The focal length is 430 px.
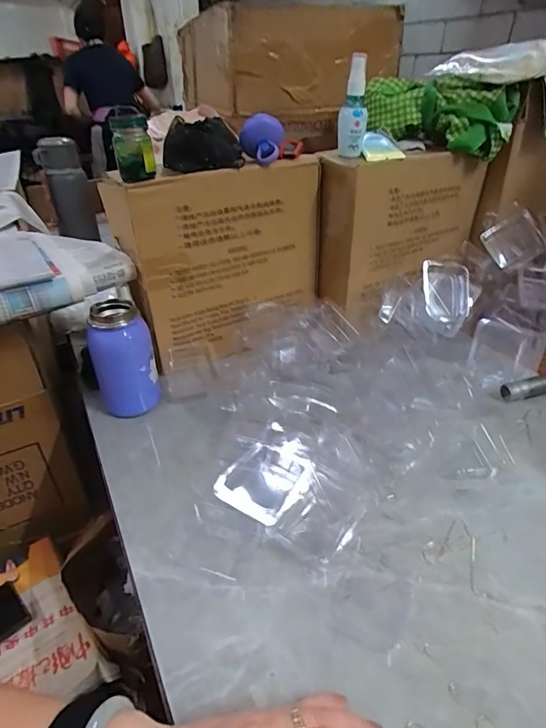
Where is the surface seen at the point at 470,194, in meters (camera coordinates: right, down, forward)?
(0.332, -0.285, 0.727)

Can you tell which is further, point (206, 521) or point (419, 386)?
point (419, 386)

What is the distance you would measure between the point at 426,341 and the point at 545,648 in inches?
16.02

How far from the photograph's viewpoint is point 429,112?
0.67 metres

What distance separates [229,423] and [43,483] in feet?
1.28

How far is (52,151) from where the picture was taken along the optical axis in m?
0.88

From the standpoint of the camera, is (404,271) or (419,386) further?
(404,271)

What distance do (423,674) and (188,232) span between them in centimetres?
52.8

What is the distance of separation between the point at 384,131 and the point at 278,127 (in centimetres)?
18.9

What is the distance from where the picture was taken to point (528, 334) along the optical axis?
63.9cm

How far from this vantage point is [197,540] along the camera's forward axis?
1.385 feet

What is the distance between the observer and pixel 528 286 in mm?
681

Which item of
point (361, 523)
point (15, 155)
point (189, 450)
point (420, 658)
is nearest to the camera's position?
point (420, 658)

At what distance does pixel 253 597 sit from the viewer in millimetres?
373

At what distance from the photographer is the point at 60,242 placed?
679 millimetres

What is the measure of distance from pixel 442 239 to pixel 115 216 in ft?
1.76

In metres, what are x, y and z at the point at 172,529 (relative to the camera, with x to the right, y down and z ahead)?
(-0.100, 0.166, 0.432)

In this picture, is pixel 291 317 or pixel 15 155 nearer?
pixel 291 317

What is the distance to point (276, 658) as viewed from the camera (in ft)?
1.09

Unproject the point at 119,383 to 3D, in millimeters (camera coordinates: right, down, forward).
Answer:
(-197, 25, 554)

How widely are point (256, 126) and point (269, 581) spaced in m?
0.55

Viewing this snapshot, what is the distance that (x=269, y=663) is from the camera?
331mm

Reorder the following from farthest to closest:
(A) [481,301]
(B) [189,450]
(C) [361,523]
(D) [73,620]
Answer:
1. (A) [481,301]
2. (D) [73,620]
3. (B) [189,450]
4. (C) [361,523]
